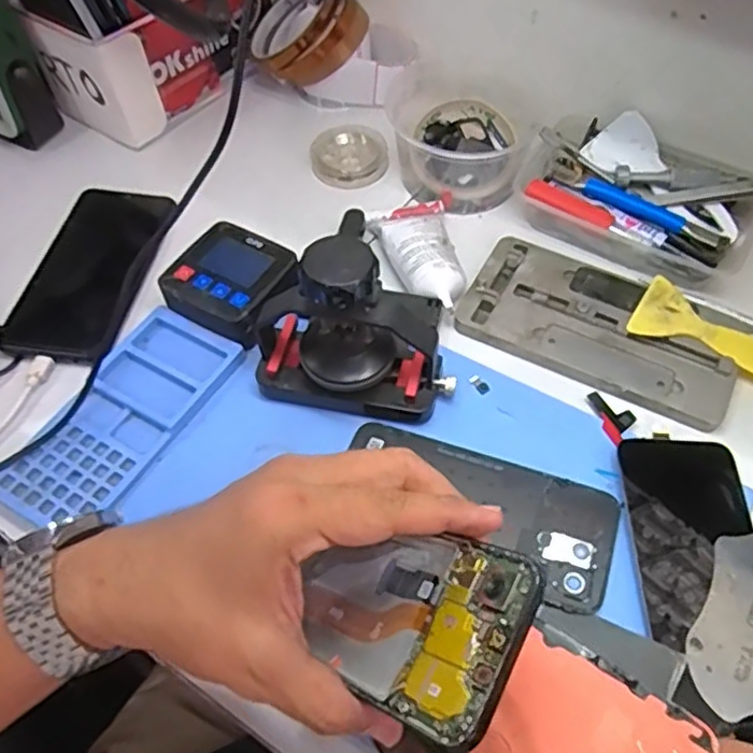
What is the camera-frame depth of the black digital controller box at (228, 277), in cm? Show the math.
Edge pixels: (158, 281), (254, 334)
Real size parallel to the image plane ≈ 7.2 cm
Size in the image = √((254 - 158)² + (334 - 281)²) = 110 px
Focal length ≈ 690 px
Distance = focal length · real size / size in the image = 690 · 7.2 / 110 = 45.2 cm
